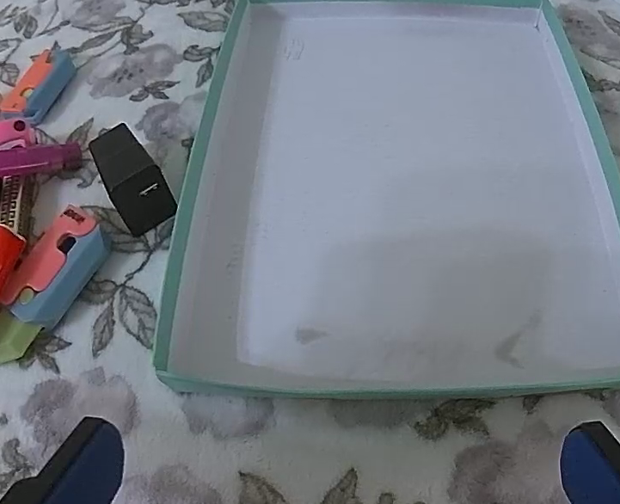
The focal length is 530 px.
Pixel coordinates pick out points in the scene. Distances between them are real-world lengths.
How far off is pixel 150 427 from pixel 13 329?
3.80 inches

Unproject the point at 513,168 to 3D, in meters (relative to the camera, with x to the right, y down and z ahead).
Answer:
(0.120, -0.050, 0.294)

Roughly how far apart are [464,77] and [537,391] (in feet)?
0.71

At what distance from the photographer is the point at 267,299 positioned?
26.5cm

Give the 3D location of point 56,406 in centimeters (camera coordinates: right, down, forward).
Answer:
(-13.3, 7.9, 24.5)

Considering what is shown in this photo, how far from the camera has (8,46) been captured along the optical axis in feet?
1.40

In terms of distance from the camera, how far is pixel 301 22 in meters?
0.38

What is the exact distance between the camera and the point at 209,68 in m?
0.37

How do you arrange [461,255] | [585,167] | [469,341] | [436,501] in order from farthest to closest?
[585,167]
[461,255]
[469,341]
[436,501]

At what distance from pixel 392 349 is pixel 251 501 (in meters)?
0.10

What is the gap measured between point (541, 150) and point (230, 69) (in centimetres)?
20.8

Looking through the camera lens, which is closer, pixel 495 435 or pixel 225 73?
pixel 495 435

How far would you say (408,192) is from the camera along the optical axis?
0.29 metres

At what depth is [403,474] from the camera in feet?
0.71

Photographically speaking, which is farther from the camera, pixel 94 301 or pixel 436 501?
pixel 94 301

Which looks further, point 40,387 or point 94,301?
point 94,301

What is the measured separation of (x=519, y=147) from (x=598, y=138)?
5.0 centimetres

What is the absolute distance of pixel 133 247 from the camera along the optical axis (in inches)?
11.49

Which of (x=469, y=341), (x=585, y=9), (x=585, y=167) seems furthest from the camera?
(x=585, y=9)

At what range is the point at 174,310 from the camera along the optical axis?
0.25m

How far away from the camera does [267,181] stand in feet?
0.99

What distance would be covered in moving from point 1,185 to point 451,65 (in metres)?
0.31

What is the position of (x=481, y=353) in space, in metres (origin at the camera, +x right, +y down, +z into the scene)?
(0.082, 0.049, 0.241)
